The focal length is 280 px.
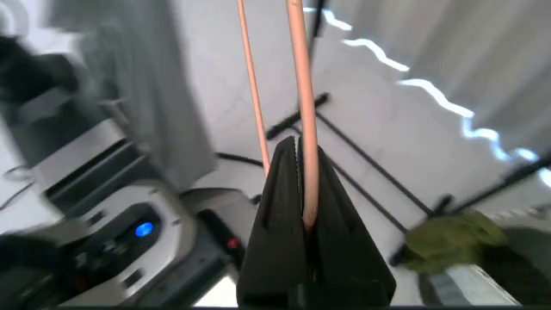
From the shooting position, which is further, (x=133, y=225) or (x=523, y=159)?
(x=523, y=159)

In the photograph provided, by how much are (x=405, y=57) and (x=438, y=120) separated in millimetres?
375

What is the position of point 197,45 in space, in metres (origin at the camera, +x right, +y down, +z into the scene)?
(-0.424, -0.621, 1.564)

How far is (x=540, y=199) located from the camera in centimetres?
115.7

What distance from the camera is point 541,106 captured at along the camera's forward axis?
1.067m

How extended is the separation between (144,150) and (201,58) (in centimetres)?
119.9

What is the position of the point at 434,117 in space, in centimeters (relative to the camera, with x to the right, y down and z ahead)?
(79.9, -18.4, 135.6)

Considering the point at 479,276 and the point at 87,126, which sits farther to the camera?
the point at 479,276

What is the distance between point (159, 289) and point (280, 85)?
1228 millimetres

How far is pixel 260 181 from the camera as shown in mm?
1166

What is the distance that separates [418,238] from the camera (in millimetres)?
725

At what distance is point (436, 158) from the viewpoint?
124.9 cm

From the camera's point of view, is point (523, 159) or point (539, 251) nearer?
point (539, 251)

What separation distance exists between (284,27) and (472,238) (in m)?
1.432

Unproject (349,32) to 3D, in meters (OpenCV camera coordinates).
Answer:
(0.434, -0.695, 1.562)

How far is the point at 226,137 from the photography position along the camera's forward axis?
1.270 metres

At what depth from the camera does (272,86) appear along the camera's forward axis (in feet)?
4.713

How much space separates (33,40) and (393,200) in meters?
2.047

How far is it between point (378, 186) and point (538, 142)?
0.701 meters

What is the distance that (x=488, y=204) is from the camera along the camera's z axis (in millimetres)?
1141

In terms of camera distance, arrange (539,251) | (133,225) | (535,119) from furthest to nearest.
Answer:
(535,119) > (539,251) > (133,225)

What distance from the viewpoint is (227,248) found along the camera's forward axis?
773 millimetres

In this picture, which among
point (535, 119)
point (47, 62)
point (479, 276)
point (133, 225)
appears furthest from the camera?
point (535, 119)
